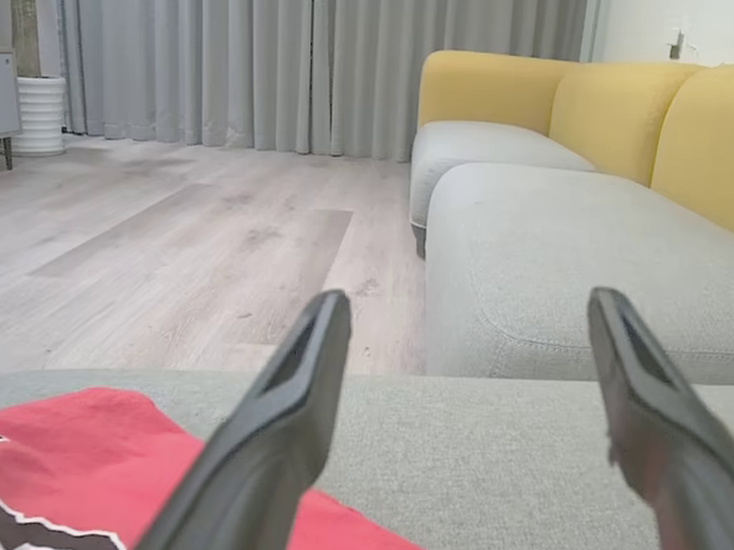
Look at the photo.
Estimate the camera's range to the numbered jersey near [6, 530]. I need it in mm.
approximately 234mm
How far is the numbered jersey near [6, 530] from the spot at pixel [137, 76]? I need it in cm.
approximately 380.1cm
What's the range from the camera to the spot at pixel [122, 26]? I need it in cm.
approximately 356.4cm
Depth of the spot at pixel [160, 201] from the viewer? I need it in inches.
approximately 95.4in
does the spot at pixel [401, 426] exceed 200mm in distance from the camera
yes
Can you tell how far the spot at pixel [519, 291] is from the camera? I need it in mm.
approximately 705mm
